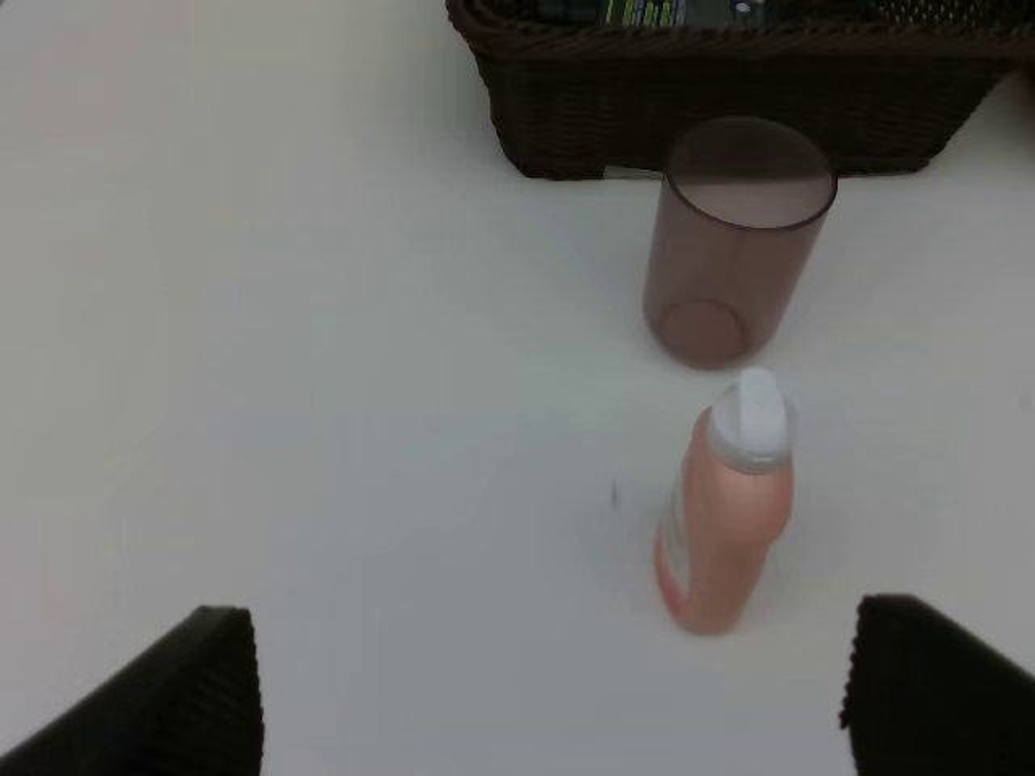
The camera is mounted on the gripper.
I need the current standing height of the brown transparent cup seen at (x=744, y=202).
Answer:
10.4 cm
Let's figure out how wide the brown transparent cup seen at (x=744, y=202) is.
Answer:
6.4 cm
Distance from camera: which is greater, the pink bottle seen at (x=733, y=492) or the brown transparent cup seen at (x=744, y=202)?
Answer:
The brown transparent cup
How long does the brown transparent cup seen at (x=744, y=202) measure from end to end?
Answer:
11.2 cm
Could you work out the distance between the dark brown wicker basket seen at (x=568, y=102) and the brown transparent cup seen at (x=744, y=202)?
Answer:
11.6 cm
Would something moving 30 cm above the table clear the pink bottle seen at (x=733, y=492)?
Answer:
Yep
